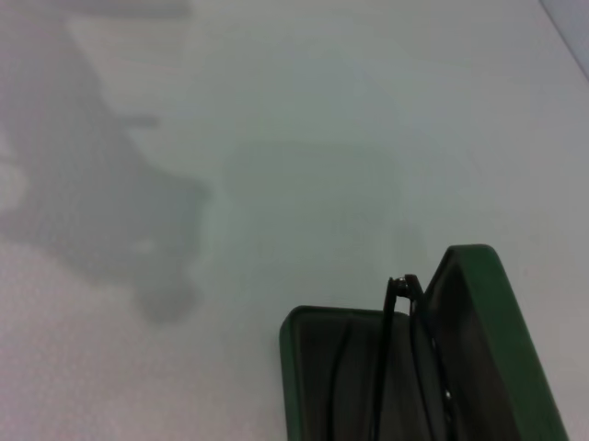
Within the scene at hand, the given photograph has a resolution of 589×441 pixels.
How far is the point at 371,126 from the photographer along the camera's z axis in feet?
1.203

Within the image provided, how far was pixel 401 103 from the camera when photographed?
391mm

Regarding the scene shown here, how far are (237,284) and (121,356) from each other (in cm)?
6.2

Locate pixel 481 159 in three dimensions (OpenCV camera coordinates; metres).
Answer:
(0.125, -0.043, 0.387)

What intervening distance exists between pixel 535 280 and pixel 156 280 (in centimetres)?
22.5

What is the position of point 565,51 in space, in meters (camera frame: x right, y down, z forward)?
(0.241, -0.156, 0.513)

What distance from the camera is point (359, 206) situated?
0.323m

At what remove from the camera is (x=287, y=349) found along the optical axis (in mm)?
245

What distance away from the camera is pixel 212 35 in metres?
0.363

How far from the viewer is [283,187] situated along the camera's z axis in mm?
312

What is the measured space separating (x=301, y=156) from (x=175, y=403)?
0.161 m

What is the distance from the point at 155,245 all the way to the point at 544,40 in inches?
16.70

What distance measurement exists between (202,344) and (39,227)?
89 millimetres

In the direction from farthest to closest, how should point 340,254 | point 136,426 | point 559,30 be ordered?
point 559,30
point 340,254
point 136,426

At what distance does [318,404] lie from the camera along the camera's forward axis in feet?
0.762

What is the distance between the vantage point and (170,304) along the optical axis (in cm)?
25.0

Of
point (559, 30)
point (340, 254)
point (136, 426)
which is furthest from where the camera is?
point (559, 30)

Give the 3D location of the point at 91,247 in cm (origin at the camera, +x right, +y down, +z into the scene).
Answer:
(-9.4, 1.2, 25.3)

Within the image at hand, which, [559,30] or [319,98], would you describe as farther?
[559,30]

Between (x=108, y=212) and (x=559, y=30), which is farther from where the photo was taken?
(x=559, y=30)

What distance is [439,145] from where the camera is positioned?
0.379 metres

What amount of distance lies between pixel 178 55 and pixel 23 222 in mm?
146

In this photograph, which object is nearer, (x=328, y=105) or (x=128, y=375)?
(x=128, y=375)
